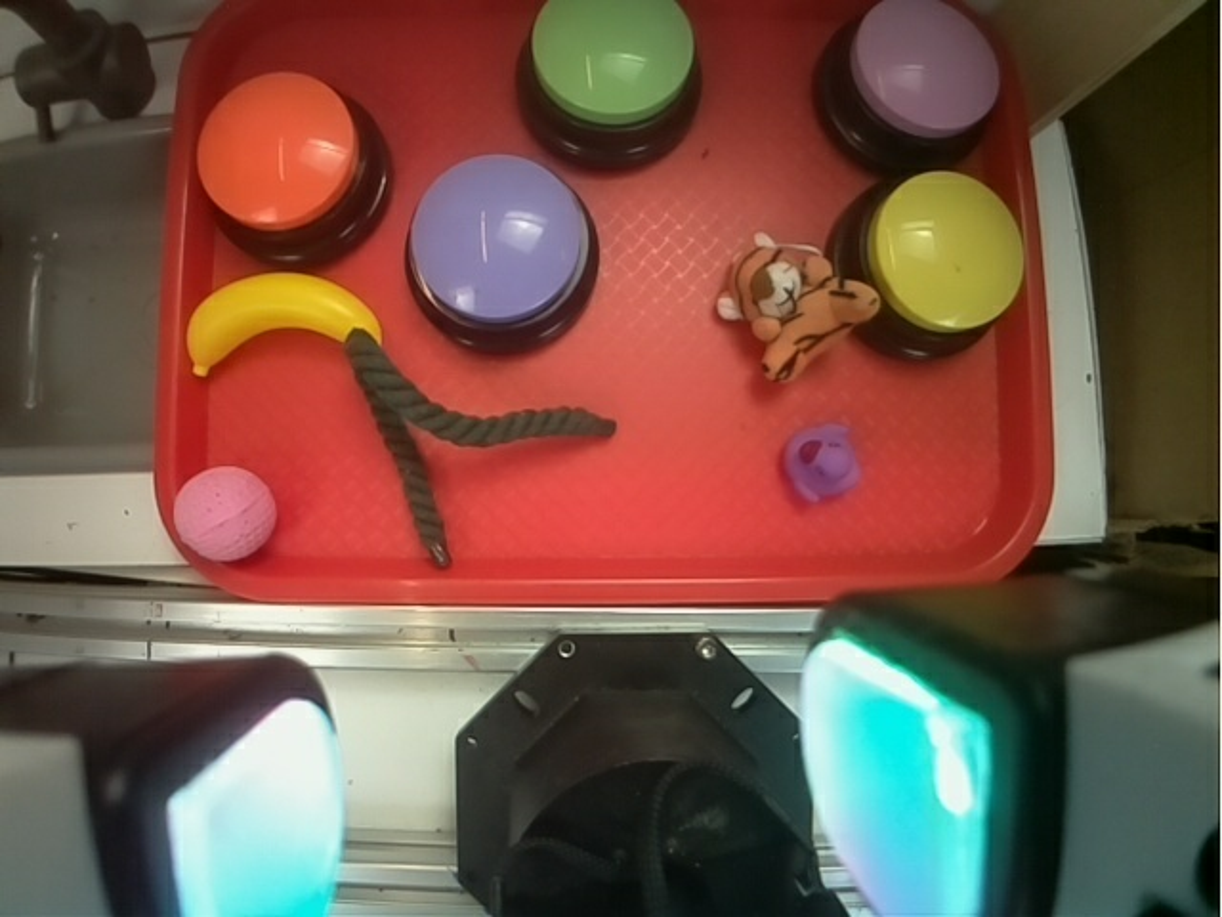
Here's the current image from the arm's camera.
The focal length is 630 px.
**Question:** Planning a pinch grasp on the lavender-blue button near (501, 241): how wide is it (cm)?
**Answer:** about 7.6 centimeters

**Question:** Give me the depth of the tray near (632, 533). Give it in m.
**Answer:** about 0.291 meters

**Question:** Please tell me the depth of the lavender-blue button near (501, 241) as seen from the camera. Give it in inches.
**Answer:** about 10.2 inches

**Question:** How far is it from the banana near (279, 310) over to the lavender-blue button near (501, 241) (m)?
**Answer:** about 0.105 meters

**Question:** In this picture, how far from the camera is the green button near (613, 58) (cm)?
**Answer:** about 26.9 centimeters

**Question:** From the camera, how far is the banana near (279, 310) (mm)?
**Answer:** about 275 millimeters

